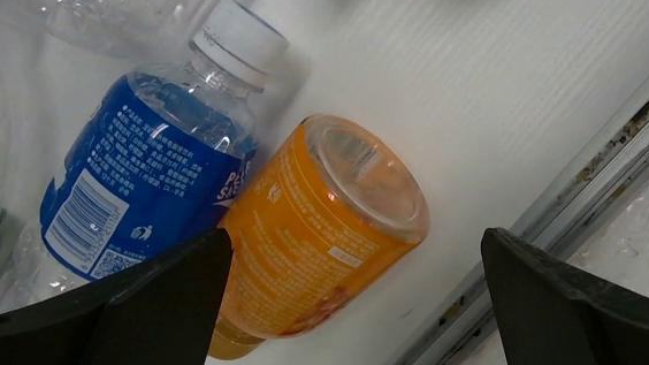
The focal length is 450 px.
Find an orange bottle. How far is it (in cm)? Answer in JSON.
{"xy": [334, 212], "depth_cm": 14.2}
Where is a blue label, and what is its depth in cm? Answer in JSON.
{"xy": [144, 187], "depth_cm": 15.6}
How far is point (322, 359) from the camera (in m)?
0.24
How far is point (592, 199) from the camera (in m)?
0.21
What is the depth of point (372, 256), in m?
0.15
